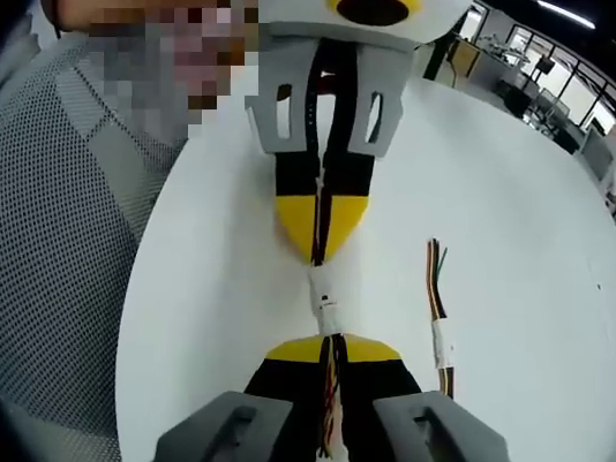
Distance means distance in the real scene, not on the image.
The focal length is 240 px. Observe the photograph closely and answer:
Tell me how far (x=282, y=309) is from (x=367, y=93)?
0.428 feet

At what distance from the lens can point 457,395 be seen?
0.113m

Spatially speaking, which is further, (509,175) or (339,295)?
(509,175)

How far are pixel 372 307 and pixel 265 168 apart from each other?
14.3 cm

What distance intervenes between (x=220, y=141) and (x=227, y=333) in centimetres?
18.3

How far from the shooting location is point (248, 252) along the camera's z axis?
0.162 m

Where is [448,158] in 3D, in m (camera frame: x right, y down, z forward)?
(0.167, -0.089, 0.250)

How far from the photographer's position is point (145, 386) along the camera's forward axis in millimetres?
104

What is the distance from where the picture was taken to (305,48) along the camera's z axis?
90mm

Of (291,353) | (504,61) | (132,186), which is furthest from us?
(504,61)

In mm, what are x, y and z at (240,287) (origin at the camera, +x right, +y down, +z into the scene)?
(-43, 36, 149)

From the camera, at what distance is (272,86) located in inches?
3.93

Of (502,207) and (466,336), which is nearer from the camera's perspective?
(466,336)

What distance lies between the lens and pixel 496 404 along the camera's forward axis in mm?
104

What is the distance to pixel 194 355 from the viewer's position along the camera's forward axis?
122 mm

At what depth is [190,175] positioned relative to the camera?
0.197 m

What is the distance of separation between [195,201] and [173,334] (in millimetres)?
105

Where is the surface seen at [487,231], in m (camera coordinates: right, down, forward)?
(0.176, 0.000, 0.194)

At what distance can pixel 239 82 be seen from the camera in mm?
308

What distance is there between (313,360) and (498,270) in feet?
0.627

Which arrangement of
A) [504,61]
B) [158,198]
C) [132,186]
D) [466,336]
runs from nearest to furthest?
[466,336]
[158,198]
[132,186]
[504,61]

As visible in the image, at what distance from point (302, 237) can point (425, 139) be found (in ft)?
0.746

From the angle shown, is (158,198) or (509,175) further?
(509,175)
